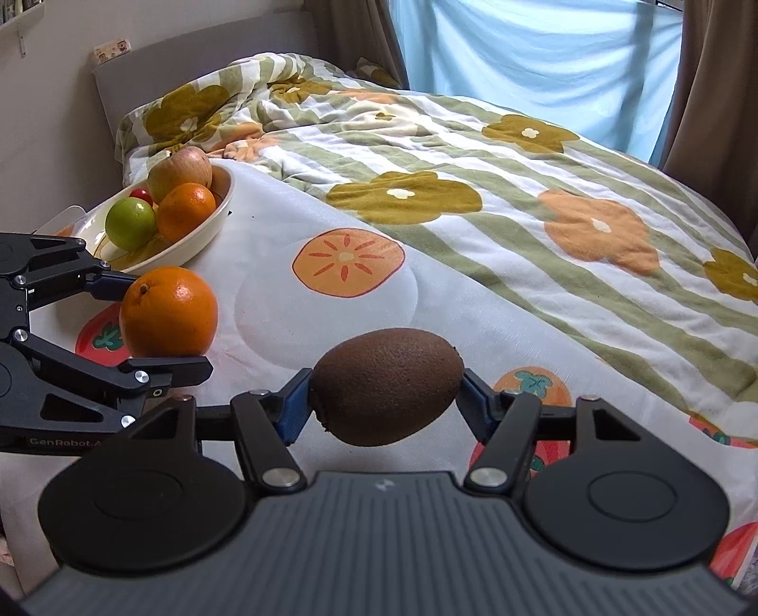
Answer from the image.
Let's figure out how wide the brown kiwi is.
A. 2.3 inches
B. 4.1 inches
-> A
which is deeper the brown kiwi or the bowl
A. the brown kiwi
B. the bowl
-> B
